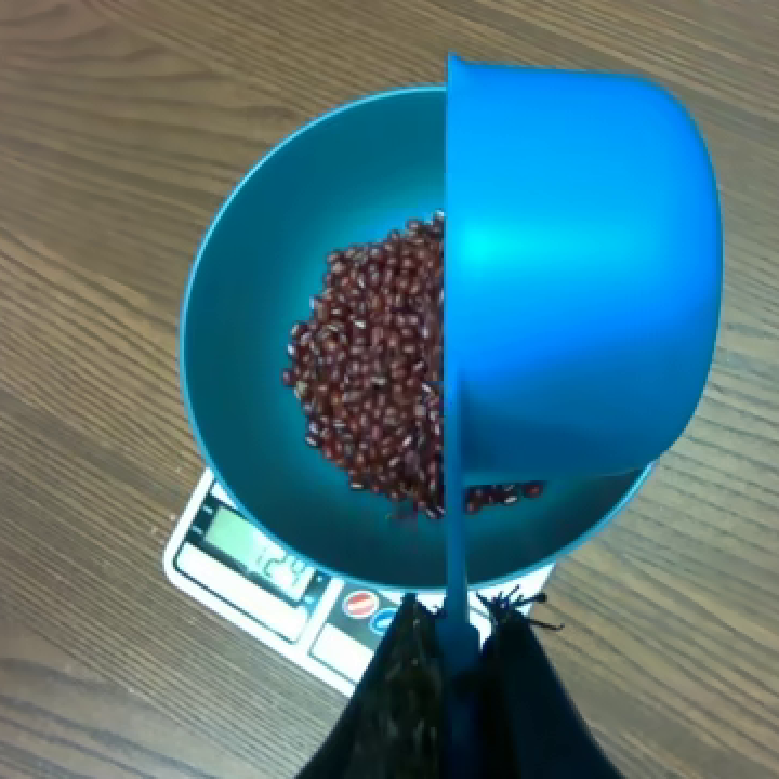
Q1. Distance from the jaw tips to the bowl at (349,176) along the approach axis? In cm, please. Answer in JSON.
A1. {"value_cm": 20.8}

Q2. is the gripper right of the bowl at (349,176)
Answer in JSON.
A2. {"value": true}

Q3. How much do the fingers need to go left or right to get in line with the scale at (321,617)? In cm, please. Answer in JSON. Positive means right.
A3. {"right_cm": -7.0}

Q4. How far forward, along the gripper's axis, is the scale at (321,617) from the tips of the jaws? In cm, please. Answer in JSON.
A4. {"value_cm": 16.3}

